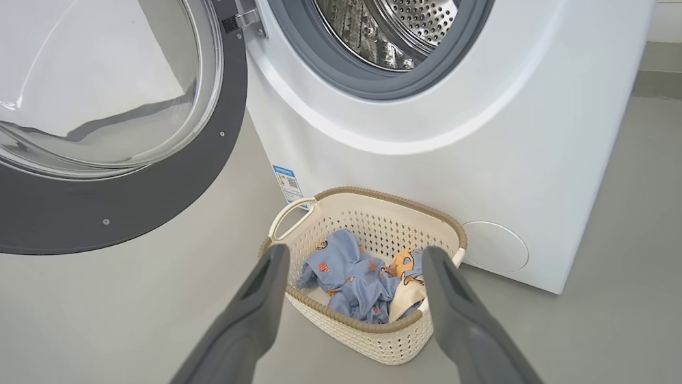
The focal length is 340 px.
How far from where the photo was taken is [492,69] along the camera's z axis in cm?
35.5

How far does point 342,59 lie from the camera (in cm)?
50.5

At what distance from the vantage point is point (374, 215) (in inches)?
23.08

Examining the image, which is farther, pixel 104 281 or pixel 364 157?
pixel 104 281

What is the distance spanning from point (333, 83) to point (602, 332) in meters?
0.502

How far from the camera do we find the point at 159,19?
0.433 metres

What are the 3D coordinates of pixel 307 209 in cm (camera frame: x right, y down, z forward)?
(-6.0, 3.0, 59.6)

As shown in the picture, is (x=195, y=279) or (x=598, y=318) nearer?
(x=598, y=318)

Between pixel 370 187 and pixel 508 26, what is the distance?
1.033 ft

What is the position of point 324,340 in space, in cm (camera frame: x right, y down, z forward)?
(-2.5, 22.5, 51.0)

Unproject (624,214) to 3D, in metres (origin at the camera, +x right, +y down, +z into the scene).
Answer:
(0.490, 0.039, 0.574)

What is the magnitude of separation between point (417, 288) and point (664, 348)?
0.313 m

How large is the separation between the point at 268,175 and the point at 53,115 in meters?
0.563

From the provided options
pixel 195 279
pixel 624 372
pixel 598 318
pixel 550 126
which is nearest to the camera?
pixel 550 126

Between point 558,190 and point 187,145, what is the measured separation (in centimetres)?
47.6

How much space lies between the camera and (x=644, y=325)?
0.425m

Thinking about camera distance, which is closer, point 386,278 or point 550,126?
point 550,126

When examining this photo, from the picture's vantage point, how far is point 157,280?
69.7cm

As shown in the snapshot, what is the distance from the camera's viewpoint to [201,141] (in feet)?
1.629

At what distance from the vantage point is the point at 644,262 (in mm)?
496

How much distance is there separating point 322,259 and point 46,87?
1.381 feet

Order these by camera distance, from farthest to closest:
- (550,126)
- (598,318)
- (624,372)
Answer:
(598,318) → (624,372) → (550,126)

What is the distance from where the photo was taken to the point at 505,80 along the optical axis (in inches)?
13.86
